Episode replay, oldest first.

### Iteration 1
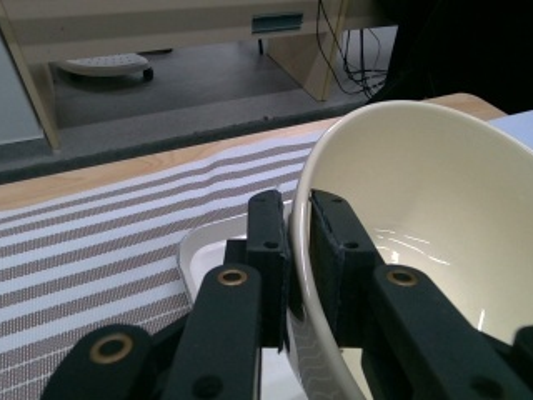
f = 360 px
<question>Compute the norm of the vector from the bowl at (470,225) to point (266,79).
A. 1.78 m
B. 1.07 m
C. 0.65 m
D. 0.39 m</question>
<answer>A. 1.78 m</answer>

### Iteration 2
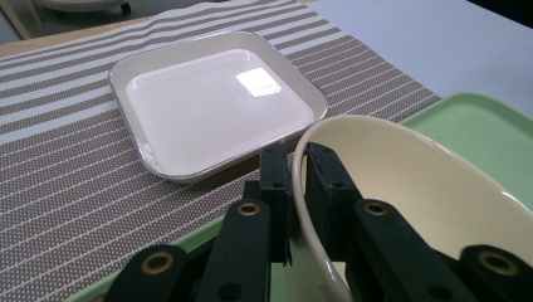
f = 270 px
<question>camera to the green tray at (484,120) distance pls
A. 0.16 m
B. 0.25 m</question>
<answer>B. 0.25 m</answer>

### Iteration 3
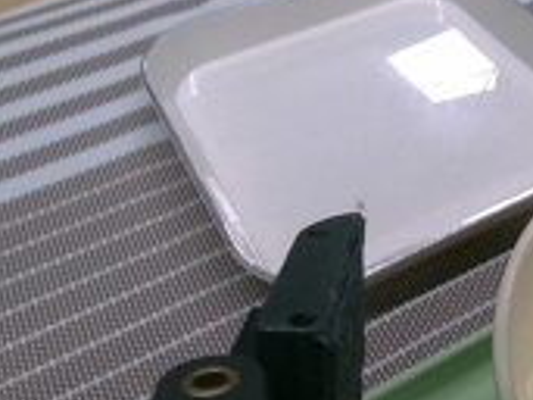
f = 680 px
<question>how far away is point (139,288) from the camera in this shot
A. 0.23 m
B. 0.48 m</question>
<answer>A. 0.23 m</answer>
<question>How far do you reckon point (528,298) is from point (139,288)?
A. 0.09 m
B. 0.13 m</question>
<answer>B. 0.13 m</answer>
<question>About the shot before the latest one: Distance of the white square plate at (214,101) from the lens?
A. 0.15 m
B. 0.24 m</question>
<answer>B. 0.24 m</answer>
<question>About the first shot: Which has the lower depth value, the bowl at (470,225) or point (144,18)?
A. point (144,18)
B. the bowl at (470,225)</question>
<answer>B. the bowl at (470,225)</answer>
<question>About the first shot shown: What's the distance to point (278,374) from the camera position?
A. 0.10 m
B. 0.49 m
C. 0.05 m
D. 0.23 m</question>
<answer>D. 0.23 m</answer>
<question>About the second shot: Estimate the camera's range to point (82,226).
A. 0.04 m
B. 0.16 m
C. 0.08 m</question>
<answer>B. 0.16 m</answer>
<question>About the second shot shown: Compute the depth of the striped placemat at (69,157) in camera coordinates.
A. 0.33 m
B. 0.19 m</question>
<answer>B. 0.19 m</answer>
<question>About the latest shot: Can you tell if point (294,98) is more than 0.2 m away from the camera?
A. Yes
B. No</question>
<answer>A. Yes</answer>
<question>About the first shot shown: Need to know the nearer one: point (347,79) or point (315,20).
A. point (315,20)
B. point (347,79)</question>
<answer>A. point (315,20)</answer>
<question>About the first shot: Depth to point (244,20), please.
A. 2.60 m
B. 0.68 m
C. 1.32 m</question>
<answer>C. 1.32 m</answer>
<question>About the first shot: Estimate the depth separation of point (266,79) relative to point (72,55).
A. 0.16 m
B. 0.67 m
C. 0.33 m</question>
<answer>B. 0.67 m</answer>
